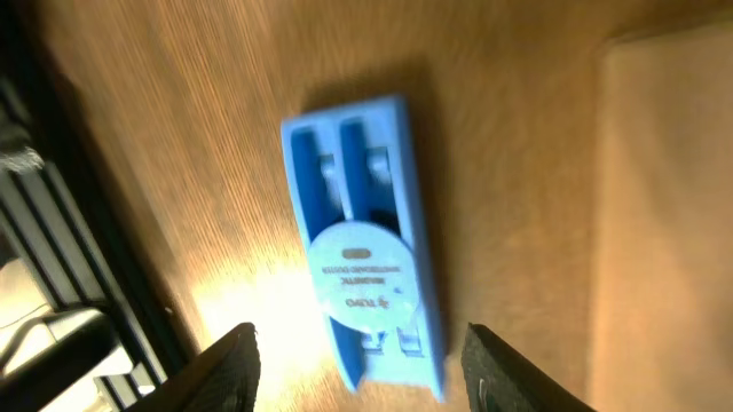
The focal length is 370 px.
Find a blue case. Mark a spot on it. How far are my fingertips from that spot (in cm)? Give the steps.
Where the fingertips would meet: at (362, 341), depth ≈ 9.5 cm
Blue case: at (347, 143), depth ≈ 15.5 cm
Forward = object depth - fingertip depth = 15.5 - 9.5 = 6.0 cm
Right of the fingertips ≈ -0.6 cm
Down from the fingertips ≈ -6.0 cm
Total distance = √(forward² + right² + down²) = √(6.0² + (-0.6)² + (-6.0)²) = 8.5 cm
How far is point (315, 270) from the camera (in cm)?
17.0
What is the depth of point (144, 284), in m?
0.225
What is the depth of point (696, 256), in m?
0.156
